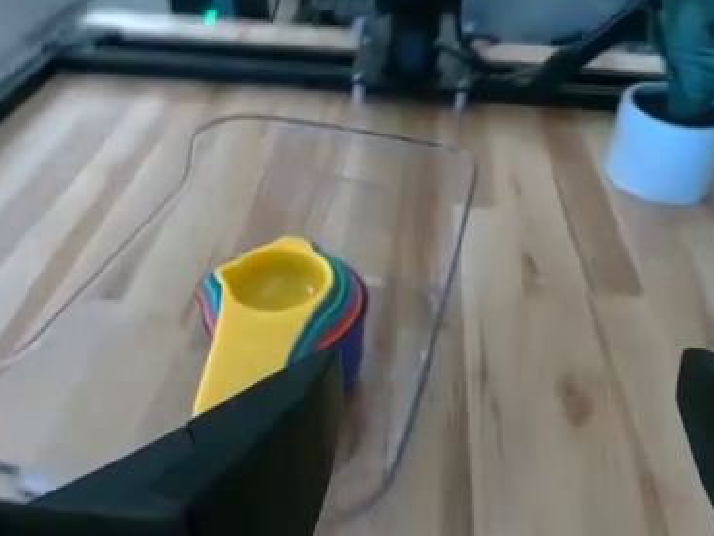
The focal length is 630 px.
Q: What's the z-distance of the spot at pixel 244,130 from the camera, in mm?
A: Around 618 millimeters
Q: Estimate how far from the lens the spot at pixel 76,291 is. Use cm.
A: Around 44.4 centimeters
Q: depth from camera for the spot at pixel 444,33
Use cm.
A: Around 64.6 centimeters
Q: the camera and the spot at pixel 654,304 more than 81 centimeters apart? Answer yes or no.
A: No
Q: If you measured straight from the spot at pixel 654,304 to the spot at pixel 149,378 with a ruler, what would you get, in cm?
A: Around 33.3 centimeters
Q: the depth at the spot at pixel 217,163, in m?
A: Around 0.570 meters
